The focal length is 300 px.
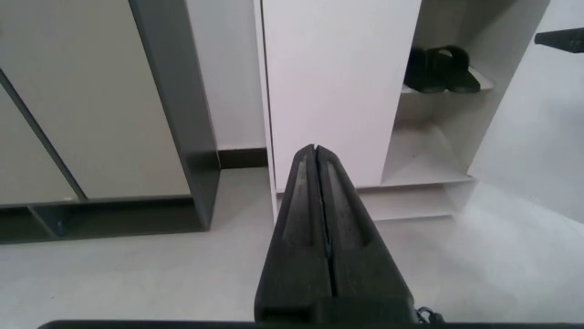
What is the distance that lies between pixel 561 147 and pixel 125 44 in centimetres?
77.6

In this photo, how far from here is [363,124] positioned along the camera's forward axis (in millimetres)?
585

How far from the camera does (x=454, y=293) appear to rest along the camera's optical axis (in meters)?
0.637

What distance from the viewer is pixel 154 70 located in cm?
50.2

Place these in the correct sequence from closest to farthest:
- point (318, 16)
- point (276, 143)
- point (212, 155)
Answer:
point (318, 16) → point (276, 143) → point (212, 155)

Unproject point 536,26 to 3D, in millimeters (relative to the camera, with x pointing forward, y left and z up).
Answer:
(503, -414, 242)

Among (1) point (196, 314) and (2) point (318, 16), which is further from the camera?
(1) point (196, 314)

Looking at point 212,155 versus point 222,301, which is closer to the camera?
point 222,301

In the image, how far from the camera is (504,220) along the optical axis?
2.537ft

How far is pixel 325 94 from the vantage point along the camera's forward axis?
1.777 ft

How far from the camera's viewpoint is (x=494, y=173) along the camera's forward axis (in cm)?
65.4

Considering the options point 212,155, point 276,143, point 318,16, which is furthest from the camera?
point 212,155

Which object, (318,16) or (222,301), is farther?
(222,301)

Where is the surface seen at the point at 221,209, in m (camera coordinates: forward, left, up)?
(0.824, 0.192, -0.112)

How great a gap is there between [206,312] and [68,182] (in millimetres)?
399

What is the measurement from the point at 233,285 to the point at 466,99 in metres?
0.681

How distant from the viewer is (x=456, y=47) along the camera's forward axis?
632 millimetres

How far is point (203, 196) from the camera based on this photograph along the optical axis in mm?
725

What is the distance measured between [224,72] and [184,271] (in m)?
0.495

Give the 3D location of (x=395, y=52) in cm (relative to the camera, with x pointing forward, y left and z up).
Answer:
(50.3, -17.6, 19.6)

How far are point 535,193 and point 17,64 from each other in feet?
3.204

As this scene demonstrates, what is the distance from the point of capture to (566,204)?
0.584 meters

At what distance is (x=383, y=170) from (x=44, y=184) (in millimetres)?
753
